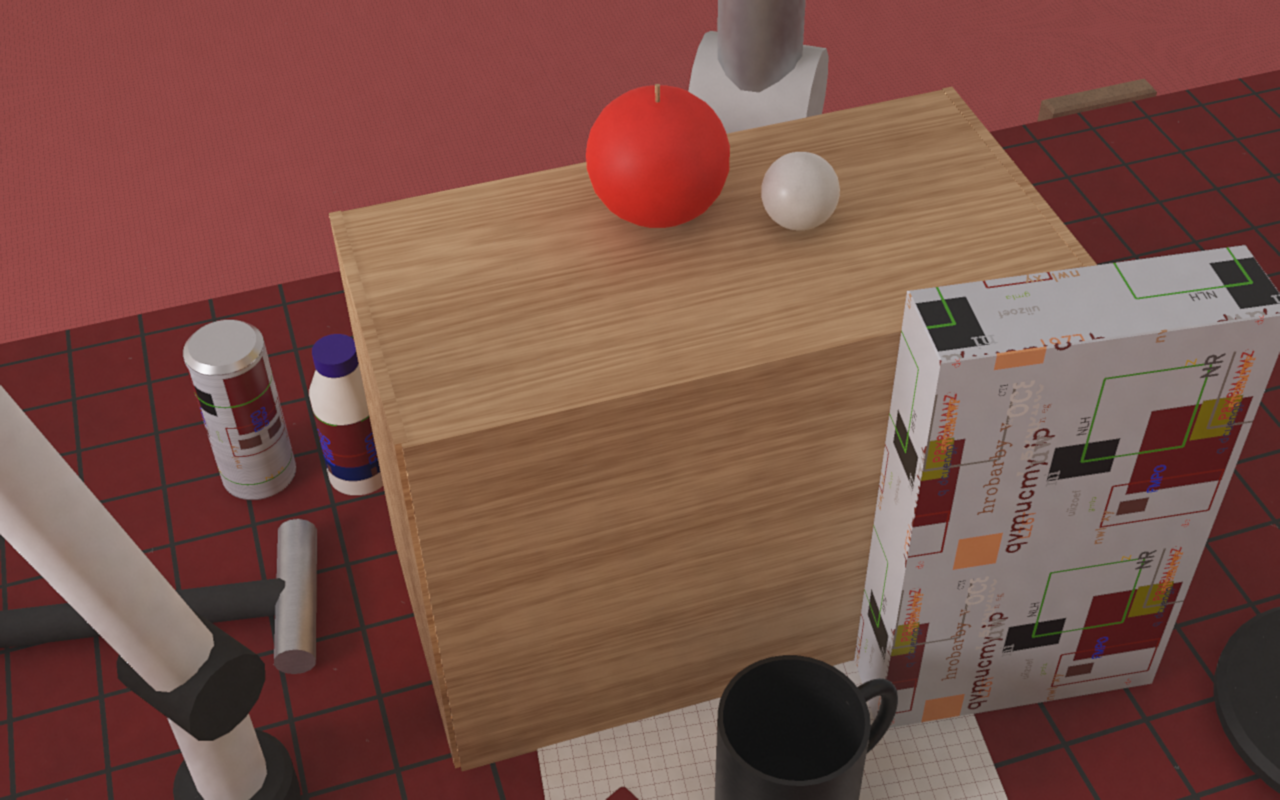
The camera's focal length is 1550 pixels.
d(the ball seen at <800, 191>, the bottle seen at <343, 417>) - 39.0 centimeters
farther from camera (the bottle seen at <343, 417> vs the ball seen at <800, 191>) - The bottle
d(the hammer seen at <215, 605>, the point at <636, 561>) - 32.2 centimeters
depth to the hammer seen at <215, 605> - 102.1 centimeters
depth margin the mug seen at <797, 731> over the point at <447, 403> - 16.4 centimeters
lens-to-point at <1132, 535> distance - 87.2 centimeters
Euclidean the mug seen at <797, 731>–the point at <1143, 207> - 64.0 centimeters
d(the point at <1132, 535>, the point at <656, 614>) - 27.4 centimeters
